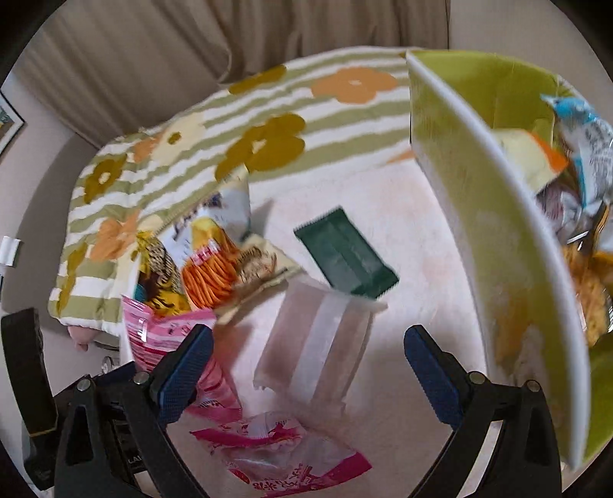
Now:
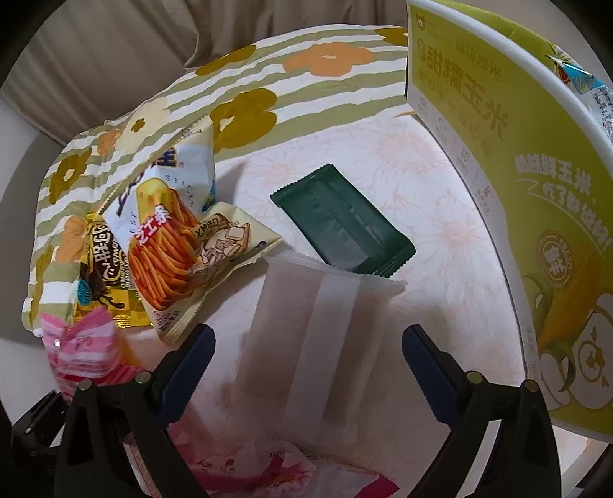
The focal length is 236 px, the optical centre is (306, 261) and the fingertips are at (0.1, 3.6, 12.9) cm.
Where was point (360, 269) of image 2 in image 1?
[354, 291]
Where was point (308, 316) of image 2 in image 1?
[311, 323]
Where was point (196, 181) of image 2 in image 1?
[237, 219]
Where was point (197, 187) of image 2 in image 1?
[237, 224]
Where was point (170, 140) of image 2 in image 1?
[215, 181]
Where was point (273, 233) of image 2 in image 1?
[293, 262]
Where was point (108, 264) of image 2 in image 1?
[162, 273]
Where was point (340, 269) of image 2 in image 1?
[339, 290]
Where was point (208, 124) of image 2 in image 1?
[244, 173]
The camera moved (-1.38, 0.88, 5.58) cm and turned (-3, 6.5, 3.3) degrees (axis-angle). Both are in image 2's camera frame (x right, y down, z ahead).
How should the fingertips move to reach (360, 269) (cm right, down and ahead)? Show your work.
Match in image 1: (354, 291)
Lens distortion: small
Without the rotation = (354, 291) rotated by (3, -6.5, -3.3) degrees = (328, 276)
Parallax in x = 328 − 360 = -32 px
Pixels from centre = 328 − 306 = 22 px
Depth = (focal length × move right − pixels from centre × move ahead) / parallax = (236 × (-1.38) − 22 × 5.58) / (-32) = (-325.68 − 122.76) / (-32) = -448.44 / (-32) = 14.0 cm
Right of the camera = (x − centre x) × depth / focal length = (360 − 306) × 14.0 / 236 = 3.2 cm
Down from the camera = (y − centre y) × depth / focal length = (269 − 261) × 14.0 / 236 = 0.5 cm
From the fingertips = (right, down, depth) − fingertips = (3.2, 0.5, 14.0) − (0.1, 3.6, 12.9) = (3.1, -3.1, 1.1) cm
Would the fingertips close on that exact spot? no
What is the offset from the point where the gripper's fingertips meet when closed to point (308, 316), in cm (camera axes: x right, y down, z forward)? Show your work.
Match in image 1: (311, 323)
Lens distortion: small
Without the rotation = (311, 323) rotated by (3, -6.5, -3.3) degrees = (287, 311)
Parallax in x = 287 − 308 = -21 px
Pixels from centre = 287 − 306 = -19 px
Depth = (focal length × move right − pixels from centre × move ahead) / parallax = (236 × (-1.38) − (-19) × 5.58) / (-21) = (-325.68 − (-106.02)) / (-21) = -219.66 / (-21) = 10.5 cm
Right of the camera = (x − centre x) × depth / focal length = (308 − 306) × 10.5 / 236 = 0.1 cm
Down from the camera = (y − centre y) × depth / focal length = (316 − 261) × 10.5 / 236 = 2.4 cm
From the fingertips = (right, down, depth) − fingertips = (0.1, 2.4, 10.5) − (0.1, 3.6, 12.9) = (0.0, -1.2, -2.4) cm
Would the fingertips close on that exact spot? maybe
